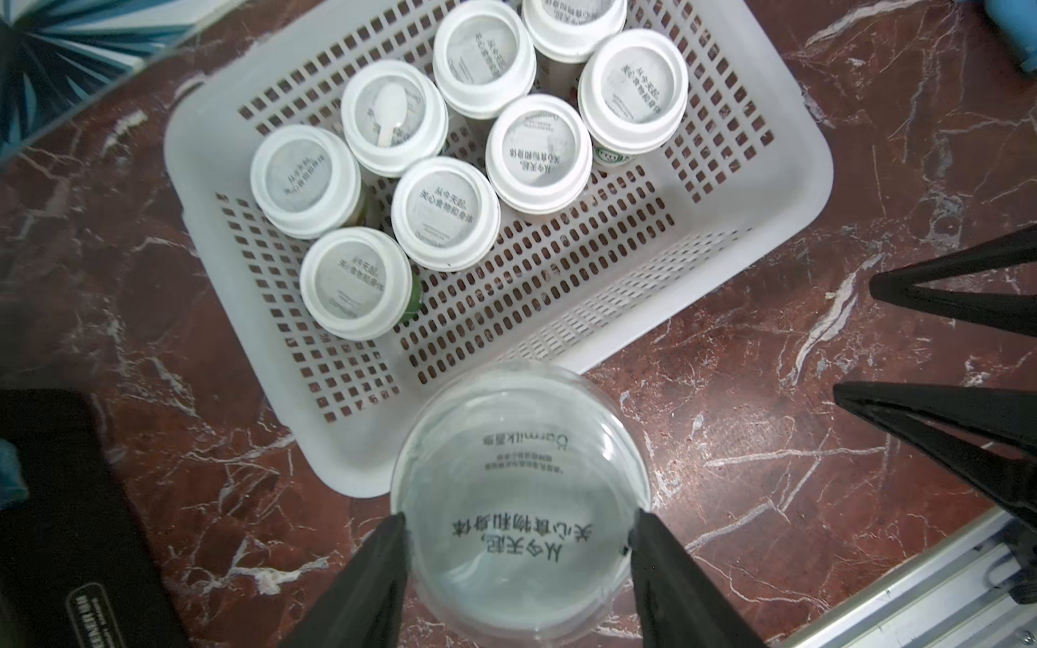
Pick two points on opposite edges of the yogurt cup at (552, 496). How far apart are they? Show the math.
Real size ≈ 6.3 cm
Opposite edges: (409, 538), (646, 470)
Size in the image = √((646 − 409)² + (538 − 470)²) = 247 px
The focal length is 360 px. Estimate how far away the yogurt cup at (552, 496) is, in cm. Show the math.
Depth = focal length × real size / size in the image = 360 × 6.3 / 247 = 9.2 cm
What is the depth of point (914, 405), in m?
0.16
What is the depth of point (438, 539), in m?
0.09
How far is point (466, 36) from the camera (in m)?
0.25
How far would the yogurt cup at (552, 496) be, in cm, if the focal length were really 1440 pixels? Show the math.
Depth = focal length × real size / size in the image = 1440 × 6.3 / 247 = 36.7 cm
